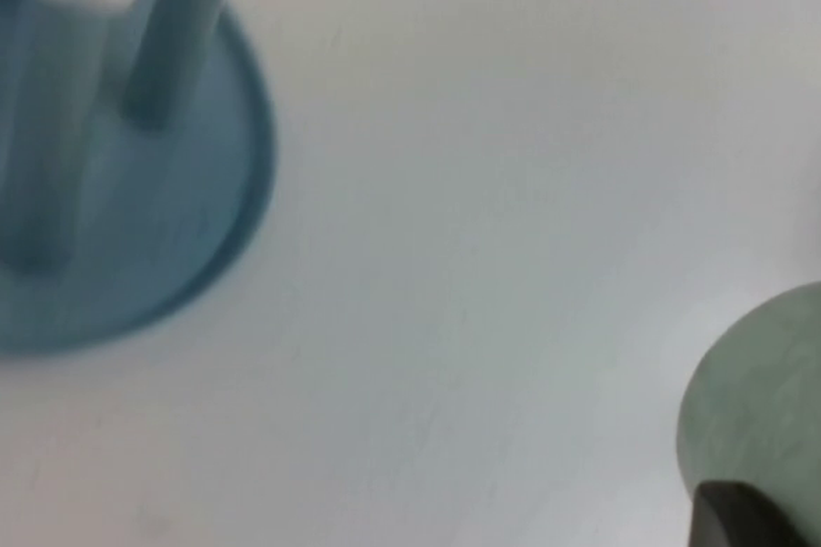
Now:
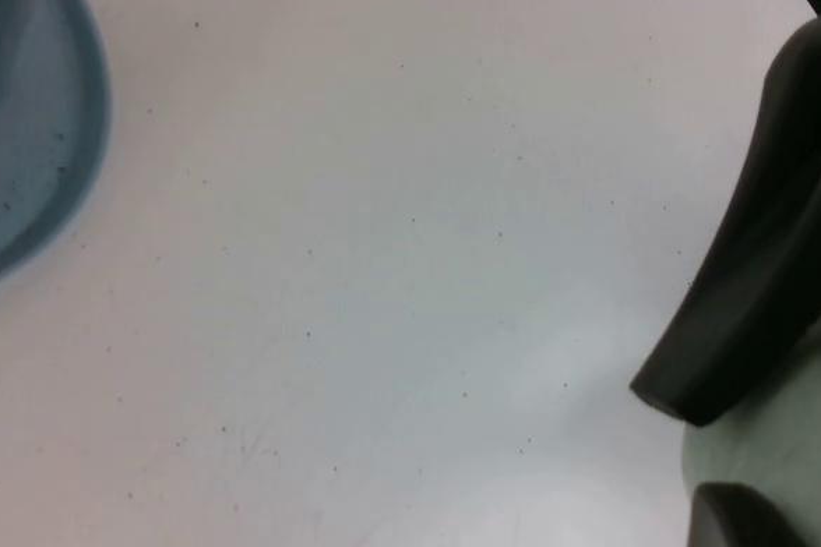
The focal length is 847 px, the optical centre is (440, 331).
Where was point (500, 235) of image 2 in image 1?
[637, 198]
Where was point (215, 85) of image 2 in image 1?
[363, 99]
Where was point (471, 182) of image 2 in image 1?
[602, 152]
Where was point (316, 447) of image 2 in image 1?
[494, 411]
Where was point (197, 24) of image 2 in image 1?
[341, 47]
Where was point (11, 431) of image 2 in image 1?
[243, 416]
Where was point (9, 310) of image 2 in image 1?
[226, 315]
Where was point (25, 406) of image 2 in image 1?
[251, 395]
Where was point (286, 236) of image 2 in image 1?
[442, 225]
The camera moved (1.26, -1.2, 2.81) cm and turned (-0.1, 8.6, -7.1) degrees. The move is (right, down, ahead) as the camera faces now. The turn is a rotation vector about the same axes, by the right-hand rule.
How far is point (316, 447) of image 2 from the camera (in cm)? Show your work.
Same point in image 1: (494, 411)
Lens distortion: small
With the camera's turn undone = (494, 411) rotated by (0.1, -8.6, 7.1) degrees = (357, 408)
Disparity in x = 357 − 316 = 41 px
Pixels from centre = 357 − 440 = -83 px
Depth = (focal length × move right − pixels from centre × move ahead) ÷ disparity = (847 × 1.26 − (-83) × 2.81) ÷ 41 = (1067.22 − (-233.23)) ÷ 41 = 1300.45 ÷ 41 = 31.7 cm
